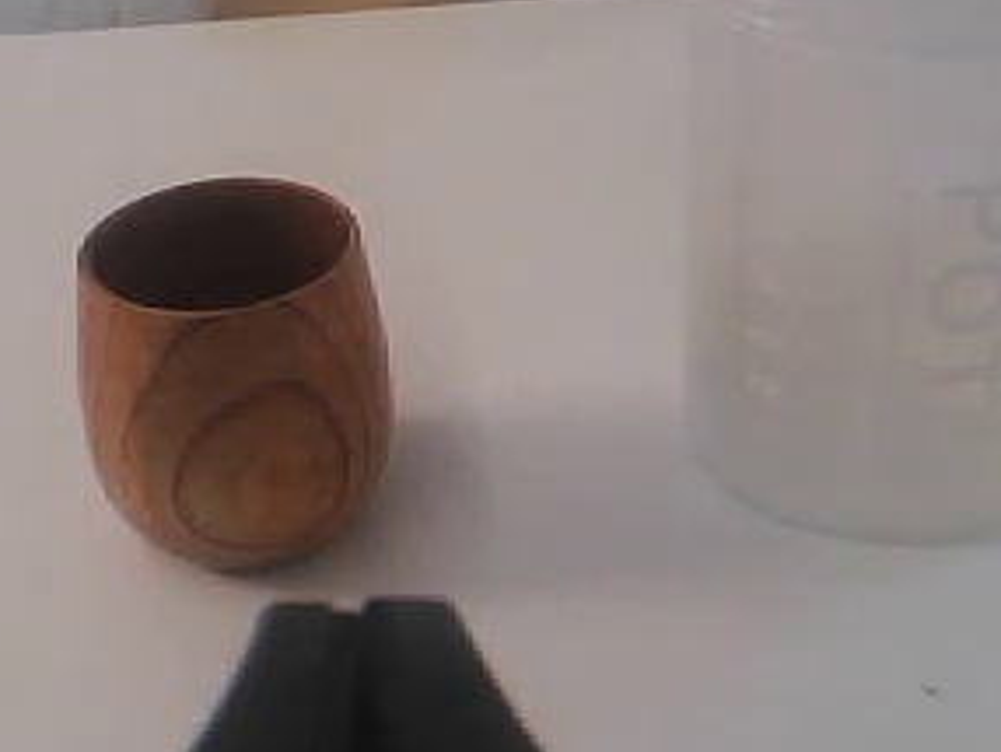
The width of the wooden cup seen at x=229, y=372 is 6.9 cm.
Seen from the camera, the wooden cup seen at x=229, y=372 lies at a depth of 37.3 cm.
